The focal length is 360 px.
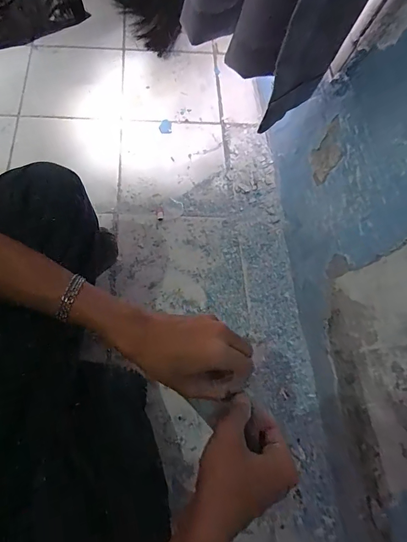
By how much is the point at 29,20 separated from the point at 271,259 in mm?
711

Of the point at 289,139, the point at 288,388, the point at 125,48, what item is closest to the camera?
the point at 288,388

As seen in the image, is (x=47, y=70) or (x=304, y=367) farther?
(x=47, y=70)

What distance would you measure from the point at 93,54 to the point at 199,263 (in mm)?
526

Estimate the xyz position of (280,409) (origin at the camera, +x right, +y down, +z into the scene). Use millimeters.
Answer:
(92, 175, 534)

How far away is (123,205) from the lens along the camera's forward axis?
599 millimetres

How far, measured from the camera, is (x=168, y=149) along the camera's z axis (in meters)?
0.67

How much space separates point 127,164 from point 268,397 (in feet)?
1.44

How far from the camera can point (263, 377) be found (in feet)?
1.79

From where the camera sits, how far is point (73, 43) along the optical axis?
69.2cm

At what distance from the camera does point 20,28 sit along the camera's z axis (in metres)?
0.66

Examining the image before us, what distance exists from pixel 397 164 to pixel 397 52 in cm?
11.5

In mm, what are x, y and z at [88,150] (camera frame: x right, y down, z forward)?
(-220, -231, 634)

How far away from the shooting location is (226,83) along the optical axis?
0.74 meters

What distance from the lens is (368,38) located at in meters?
0.42

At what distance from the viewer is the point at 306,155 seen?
1.853 feet

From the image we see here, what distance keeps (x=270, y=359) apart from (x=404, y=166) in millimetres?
303

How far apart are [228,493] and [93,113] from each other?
0.63 meters

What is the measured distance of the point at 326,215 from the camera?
50.9cm

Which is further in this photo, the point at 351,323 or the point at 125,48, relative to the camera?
the point at 125,48

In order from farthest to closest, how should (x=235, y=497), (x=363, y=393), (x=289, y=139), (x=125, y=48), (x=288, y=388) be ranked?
1. (x=125, y=48)
2. (x=289, y=139)
3. (x=288, y=388)
4. (x=363, y=393)
5. (x=235, y=497)

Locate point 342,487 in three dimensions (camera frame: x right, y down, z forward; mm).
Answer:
(154, 250, 511)

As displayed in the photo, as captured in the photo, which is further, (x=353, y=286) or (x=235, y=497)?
(x=353, y=286)
